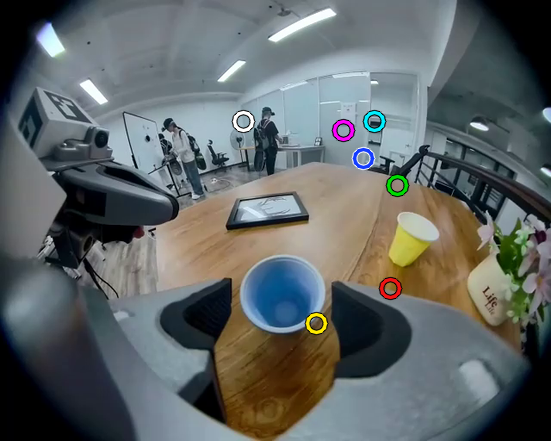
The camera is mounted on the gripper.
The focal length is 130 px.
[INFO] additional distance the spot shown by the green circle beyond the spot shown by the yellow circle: 1.1 feet
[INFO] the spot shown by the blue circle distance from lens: 7.7 feet
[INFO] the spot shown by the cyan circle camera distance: 10.7 feet
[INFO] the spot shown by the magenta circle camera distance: 7.7 feet
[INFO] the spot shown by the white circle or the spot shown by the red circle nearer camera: the spot shown by the red circle
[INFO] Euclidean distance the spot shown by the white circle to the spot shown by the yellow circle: 19.8 feet
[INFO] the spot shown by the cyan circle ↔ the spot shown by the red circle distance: 18.7 feet
